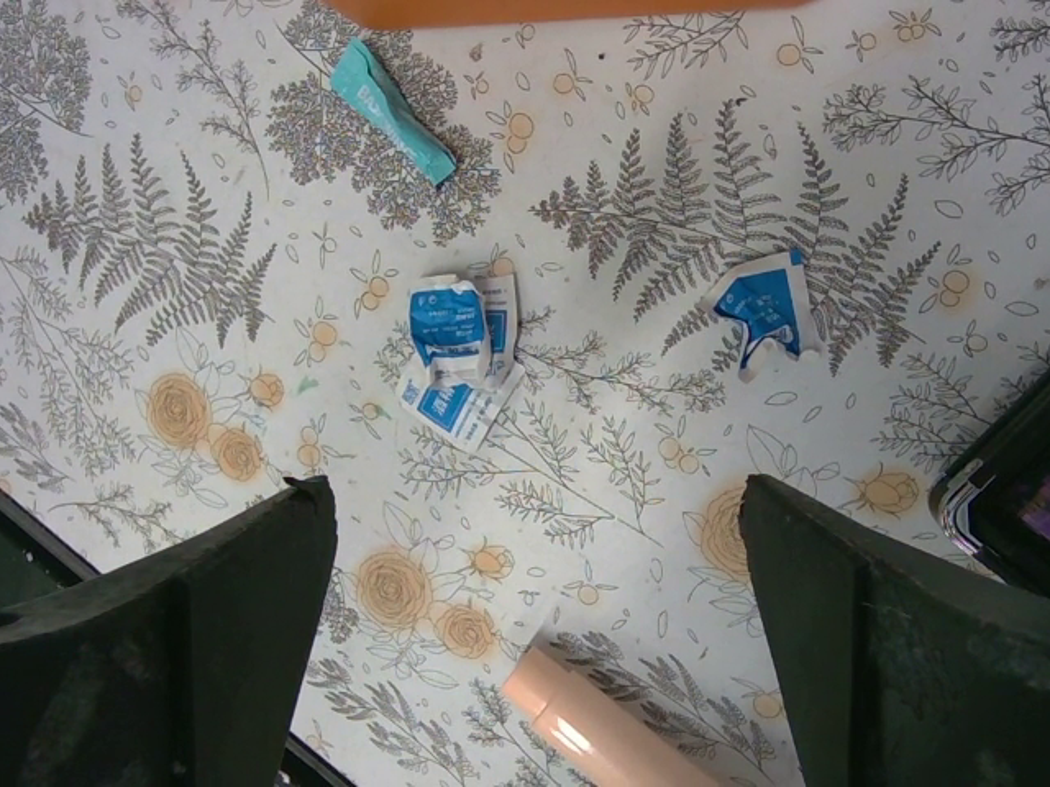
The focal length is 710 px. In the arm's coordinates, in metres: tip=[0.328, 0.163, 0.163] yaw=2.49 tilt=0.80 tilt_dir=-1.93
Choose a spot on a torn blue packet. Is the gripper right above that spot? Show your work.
Torn blue packet: pixel (758, 295)
Spot straight below the gripper: (646, 401)
Error right in the picture ≈ 0.044 m
Error up in the picture ≈ 0.043 m
Picture right, in the arm's axes = (cos(yaw), sin(yaw)) = (cos(2.49), sin(2.49)) = (-0.795, 0.606)
Picture up, in the arm's axes = (-sin(yaw), cos(yaw)) = (-0.606, -0.795)
Move = error right × picture right + error up × picture up = 0.044 × (-0.795, 0.606) + 0.043 × (-0.606, -0.795) = (-0.061, -0.008) m
Goal = tip + move = (0.328, 0.163) + (-0.061, -0.008) = (0.267, 0.155) m
Length of the move = √((-0.061)² + (-0.008)²) = 0.062 m
Lined up (within 0.02 m)? 0.062 ≥ 0.02, so no
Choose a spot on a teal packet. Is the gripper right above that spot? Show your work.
Teal packet: pixel (363, 86)
Spot straight below the gripper: (646, 401)
Error right in the picture ≈ -0.124 m
Error up in the picture ≈ 0.137 m
Picture right, in the arm's axes = (cos(yaw), sin(yaw)) = (cos(2.49), sin(2.49)) = (-0.795, 0.606)
Picture up, in the arm's axes = (-sin(yaw), cos(yaw)) = (-0.606, -0.795)
Move = error right × picture right + error up × picture up = -0.124 × (-0.795, 0.606) + 0.137 × (-0.606, -0.795) = (0.016, -0.184) m
Goal = tip + move = (0.328, 0.163) + (0.016, -0.184) = (0.344, -0.021) m
Length of the move = √(0.016² + (-0.184)²) = 0.185 m
Lined up (within 0.02 m)? 0.185 ≥ 0.02, so no
